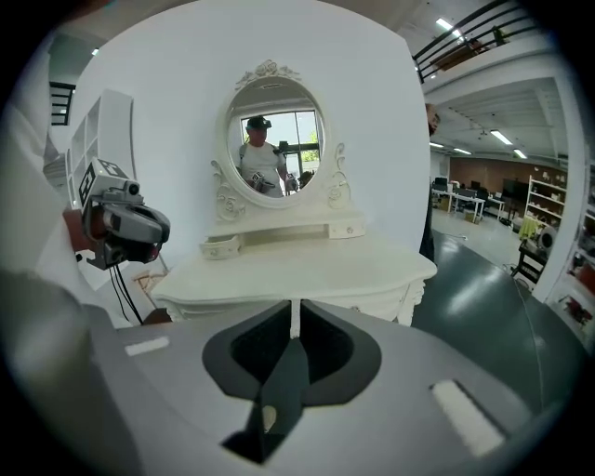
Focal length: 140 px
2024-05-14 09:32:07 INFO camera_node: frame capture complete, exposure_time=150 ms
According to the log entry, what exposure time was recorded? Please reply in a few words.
150 ms
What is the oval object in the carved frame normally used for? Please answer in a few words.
Viewing one's own reflection
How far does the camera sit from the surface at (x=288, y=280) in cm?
39.6cm.
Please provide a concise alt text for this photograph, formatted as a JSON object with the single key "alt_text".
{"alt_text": "Fisheye view from a gripper-mounted camera facing a cream-coloured dressing table with an ornate oval mirror, in which a person is reflected."}
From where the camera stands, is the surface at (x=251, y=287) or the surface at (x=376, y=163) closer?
The surface at (x=251, y=287).
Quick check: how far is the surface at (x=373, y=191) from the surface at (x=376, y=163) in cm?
14.6cm.
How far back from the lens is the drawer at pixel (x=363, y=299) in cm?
34.5cm.
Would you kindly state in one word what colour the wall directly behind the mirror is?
White
